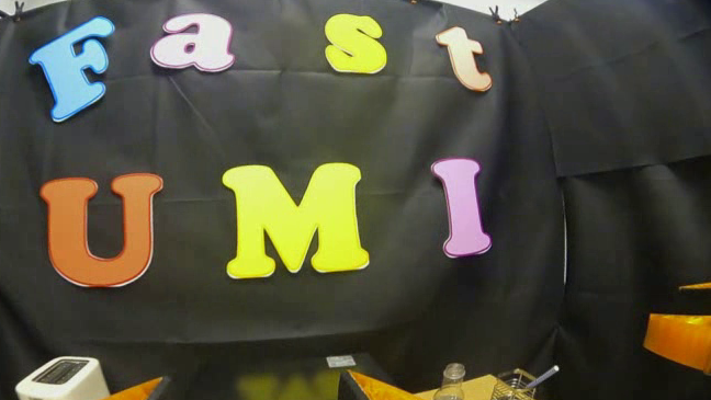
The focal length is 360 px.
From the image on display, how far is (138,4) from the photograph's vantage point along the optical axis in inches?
29.31

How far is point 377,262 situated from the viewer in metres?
0.849

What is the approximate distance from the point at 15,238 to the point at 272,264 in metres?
0.627

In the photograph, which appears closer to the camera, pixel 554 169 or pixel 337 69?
pixel 337 69

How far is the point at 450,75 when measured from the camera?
3.388 feet

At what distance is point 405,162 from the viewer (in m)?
0.923

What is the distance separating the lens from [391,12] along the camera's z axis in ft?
3.398

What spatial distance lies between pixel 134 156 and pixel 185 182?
15.0 cm

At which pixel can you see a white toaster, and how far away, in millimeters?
(61, 386), 342 millimeters

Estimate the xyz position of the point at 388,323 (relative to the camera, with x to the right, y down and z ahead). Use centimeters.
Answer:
(9.5, 33.8, 81.3)

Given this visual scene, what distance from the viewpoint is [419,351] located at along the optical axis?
83.3cm

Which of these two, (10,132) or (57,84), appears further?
(57,84)

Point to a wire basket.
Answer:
[512,395]

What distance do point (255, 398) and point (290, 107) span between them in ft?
2.413

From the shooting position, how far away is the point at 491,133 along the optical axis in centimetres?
101.6

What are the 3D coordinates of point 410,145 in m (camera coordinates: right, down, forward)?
(0.154, -0.167, 0.932)

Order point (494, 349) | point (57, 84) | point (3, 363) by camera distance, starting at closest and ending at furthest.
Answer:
1. point (3, 363)
2. point (57, 84)
3. point (494, 349)

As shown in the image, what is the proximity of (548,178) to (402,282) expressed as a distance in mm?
661

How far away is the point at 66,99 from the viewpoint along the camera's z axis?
63.0 centimetres
